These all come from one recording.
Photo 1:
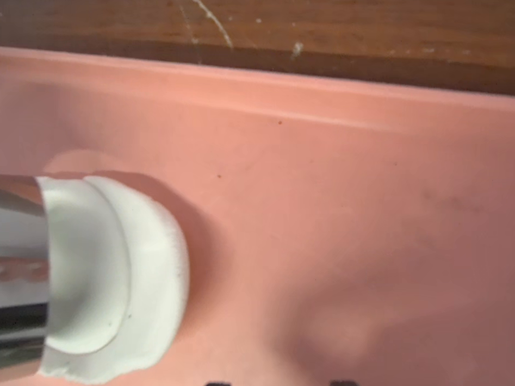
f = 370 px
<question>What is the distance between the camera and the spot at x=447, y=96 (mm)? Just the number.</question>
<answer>100</answer>
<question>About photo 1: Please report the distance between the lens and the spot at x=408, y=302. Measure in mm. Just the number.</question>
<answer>103</answer>
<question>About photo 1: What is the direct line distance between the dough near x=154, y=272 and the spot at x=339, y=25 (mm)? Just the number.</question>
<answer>96</answer>
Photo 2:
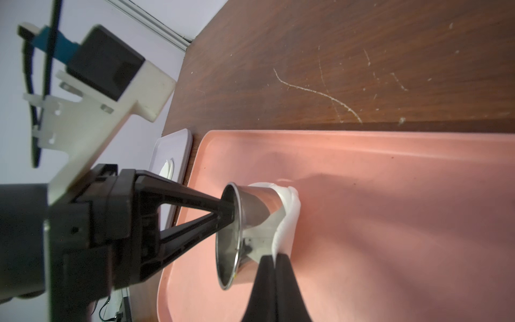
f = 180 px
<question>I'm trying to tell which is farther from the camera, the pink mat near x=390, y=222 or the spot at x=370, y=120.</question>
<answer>spot at x=370, y=120</answer>
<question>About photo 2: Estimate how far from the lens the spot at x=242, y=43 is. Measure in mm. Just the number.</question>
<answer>313</answer>
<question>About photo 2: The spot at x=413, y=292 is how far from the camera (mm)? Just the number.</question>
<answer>89</answer>
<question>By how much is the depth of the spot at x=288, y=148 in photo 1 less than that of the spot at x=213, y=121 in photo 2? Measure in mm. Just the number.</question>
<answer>201</answer>
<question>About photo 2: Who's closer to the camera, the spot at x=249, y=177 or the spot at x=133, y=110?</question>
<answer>spot at x=133, y=110</answer>
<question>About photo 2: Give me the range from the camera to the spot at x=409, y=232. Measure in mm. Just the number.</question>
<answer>96</answer>
